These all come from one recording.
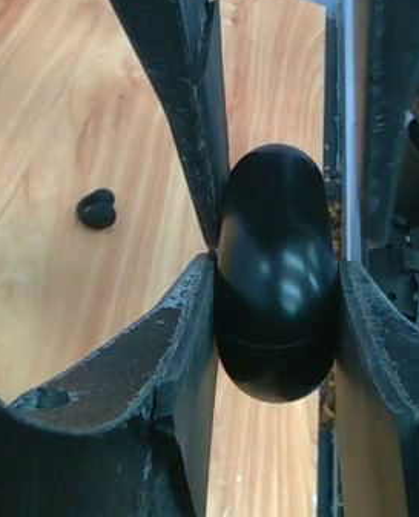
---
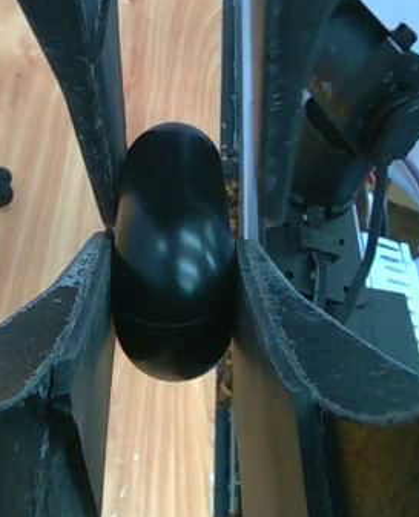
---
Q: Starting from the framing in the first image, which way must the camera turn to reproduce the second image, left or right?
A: Right.
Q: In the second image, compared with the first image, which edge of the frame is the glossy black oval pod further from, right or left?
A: Right.
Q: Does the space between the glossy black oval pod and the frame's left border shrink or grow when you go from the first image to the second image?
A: Shrink.
